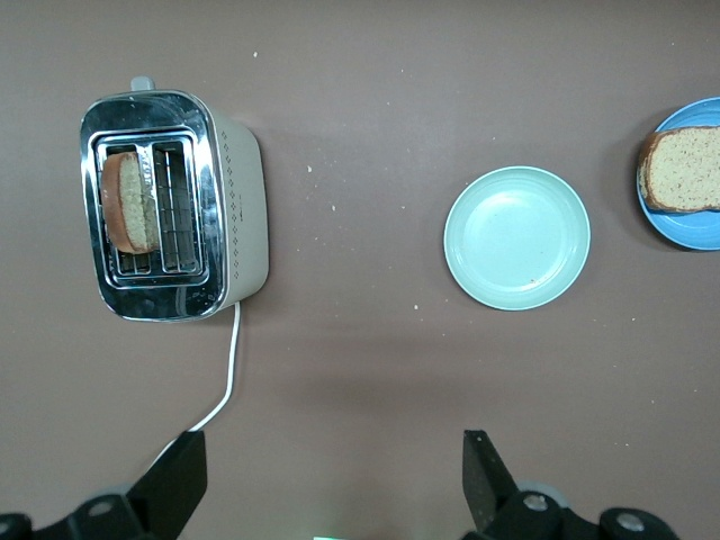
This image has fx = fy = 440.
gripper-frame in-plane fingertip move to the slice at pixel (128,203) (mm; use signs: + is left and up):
+224, +110
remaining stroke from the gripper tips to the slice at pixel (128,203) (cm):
27.6
